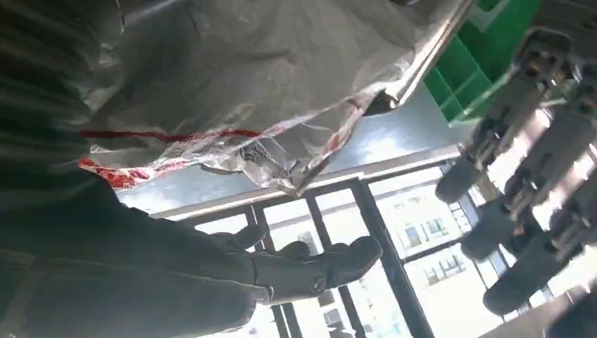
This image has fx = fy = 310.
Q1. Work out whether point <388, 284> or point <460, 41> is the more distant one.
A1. point <388, 284>

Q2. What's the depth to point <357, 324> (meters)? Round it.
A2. around 2.5 meters

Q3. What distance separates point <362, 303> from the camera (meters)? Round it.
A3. around 2.6 meters

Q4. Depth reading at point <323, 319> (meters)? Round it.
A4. around 2.5 meters

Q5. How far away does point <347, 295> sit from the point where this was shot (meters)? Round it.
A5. around 2.6 meters

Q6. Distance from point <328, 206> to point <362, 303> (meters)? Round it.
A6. around 0.9 meters

